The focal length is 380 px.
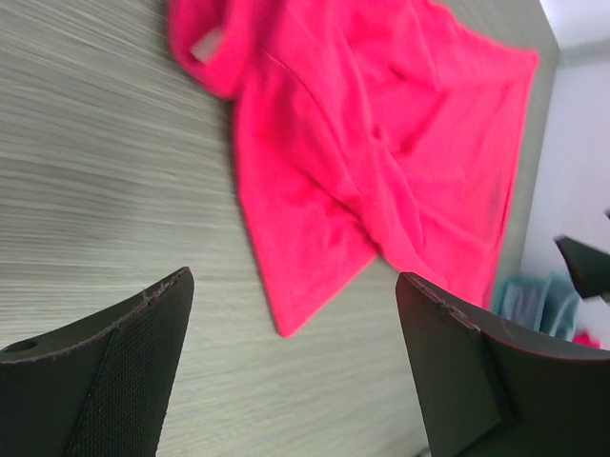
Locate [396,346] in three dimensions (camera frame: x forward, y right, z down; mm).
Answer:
(413, 100, 128)

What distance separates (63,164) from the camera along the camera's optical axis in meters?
0.171

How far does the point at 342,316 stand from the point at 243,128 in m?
0.192

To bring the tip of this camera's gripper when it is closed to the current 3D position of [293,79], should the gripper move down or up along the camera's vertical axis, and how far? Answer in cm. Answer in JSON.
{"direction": "up", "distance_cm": 10.1}

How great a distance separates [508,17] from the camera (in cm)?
52.0

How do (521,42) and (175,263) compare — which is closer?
(175,263)

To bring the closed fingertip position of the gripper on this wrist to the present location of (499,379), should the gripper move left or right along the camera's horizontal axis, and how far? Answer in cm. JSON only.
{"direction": "right", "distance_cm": 4.1}

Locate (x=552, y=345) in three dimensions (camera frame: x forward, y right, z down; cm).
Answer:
(6.8, 4.5, 2.1)

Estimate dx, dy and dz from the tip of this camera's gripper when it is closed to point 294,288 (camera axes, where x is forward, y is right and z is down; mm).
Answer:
(133, -6, 26)

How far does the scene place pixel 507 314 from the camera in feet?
2.086

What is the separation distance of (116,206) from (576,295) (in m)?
0.734

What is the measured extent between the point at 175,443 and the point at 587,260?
0.507 meters

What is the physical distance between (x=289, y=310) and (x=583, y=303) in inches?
26.56

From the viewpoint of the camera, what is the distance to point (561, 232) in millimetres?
720

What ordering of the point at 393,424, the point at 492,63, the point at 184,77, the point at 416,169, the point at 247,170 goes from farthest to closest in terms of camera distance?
the point at 492,63
the point at 393,424
the point at 416,169
the point at 247,170
the point at 184,77

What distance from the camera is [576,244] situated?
476 mm

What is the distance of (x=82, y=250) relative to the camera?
18.1 cm

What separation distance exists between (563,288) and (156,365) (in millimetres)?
725

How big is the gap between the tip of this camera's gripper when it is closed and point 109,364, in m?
0.080

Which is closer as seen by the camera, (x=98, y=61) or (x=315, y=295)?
(x=98, y=61)

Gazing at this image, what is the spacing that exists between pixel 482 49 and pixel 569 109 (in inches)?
16.54

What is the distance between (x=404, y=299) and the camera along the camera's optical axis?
133 millimetres

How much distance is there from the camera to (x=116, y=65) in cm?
18.1

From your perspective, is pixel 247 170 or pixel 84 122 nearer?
pixel 84 122

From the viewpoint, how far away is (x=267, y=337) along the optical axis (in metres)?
0.275

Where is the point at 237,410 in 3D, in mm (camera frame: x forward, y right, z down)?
(264, -48, 128)

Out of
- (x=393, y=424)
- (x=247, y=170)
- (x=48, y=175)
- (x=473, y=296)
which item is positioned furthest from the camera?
(x=473, y=296)
